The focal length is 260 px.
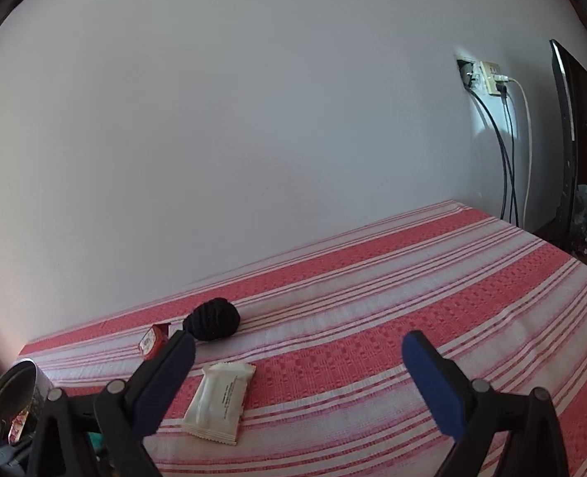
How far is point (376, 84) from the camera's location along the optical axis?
35.2 centimetres

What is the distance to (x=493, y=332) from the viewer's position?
15.2 centimetres

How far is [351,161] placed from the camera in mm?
392

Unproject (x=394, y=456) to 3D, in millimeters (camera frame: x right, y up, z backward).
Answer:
(60, -127, -99)

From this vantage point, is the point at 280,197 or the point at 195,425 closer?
the point at 195,425

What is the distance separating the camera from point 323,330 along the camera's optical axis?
224 mm

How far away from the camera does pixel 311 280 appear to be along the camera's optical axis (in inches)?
12.24

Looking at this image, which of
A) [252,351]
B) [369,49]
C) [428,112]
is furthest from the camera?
[428,112]

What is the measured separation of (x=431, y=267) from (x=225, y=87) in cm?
36.9

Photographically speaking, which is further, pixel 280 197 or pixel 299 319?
pixel 280 197

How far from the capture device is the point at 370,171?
403mm

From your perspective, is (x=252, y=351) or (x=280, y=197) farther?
(x=280, y=197)

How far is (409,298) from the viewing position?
229 millimetres

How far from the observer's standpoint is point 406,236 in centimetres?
34.7

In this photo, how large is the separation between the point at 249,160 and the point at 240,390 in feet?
1.001

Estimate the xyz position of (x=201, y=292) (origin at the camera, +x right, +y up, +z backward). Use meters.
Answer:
(-0.140, -0.080, -0.360)

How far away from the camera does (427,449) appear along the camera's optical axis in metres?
0.094

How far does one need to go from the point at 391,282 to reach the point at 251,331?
0.160 m

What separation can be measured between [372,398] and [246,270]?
0.278 m

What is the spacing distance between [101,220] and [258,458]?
0.415m

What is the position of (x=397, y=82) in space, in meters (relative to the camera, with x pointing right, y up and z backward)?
(0.178, 0.276, -0.354)

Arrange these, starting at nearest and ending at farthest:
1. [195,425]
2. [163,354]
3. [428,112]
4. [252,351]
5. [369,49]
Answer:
[163,354]
[195,425]
[252,351]
[369,49]
[428,112]

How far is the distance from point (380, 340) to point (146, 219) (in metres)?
0.372
